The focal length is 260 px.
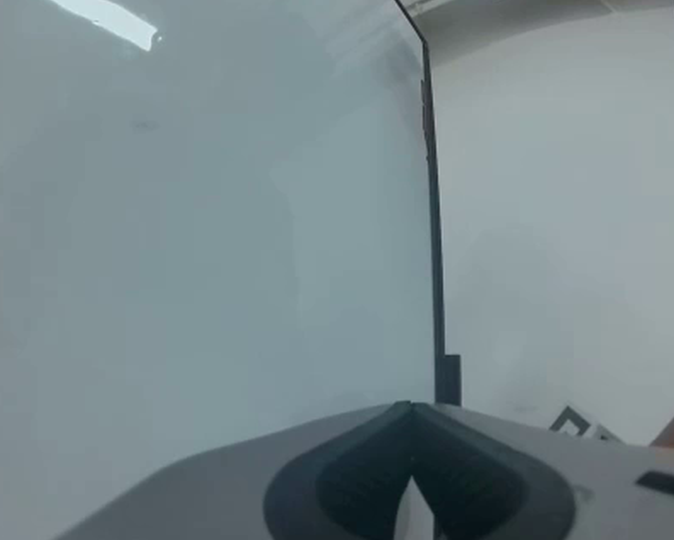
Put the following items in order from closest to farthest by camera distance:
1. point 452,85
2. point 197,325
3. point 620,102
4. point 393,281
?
point 197,325 → point 393,281 → point 620,102 → point 452,85

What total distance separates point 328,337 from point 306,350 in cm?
1.8

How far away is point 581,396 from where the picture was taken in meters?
0.427

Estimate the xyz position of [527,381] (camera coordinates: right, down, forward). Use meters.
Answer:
(0.514, 0.321, 0.547)

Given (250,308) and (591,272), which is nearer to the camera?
(250,308)

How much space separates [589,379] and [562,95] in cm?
103.2

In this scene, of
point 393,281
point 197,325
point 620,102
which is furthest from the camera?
point 620,102

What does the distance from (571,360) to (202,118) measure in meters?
0.829

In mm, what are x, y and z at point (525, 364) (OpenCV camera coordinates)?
(516, 274, 562)

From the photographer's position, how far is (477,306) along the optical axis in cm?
70.9

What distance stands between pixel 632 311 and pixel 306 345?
0.800 metres

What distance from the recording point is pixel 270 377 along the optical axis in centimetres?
12.6

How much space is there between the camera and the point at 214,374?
4.26 inches

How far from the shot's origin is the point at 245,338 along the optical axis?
0.397ft

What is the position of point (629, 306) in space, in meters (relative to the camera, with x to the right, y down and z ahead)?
(0.741, 0.096, 0.384)

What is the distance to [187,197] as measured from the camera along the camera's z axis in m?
0.110

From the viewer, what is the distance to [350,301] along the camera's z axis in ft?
0.569

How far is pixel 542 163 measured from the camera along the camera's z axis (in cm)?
64.5

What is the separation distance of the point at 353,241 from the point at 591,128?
1.014 m

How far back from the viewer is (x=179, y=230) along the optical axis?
107 millimetres

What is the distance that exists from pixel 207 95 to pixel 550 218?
33.92 inches

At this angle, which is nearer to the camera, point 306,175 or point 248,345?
point 248,345

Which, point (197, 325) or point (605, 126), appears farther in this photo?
point (605, 126)
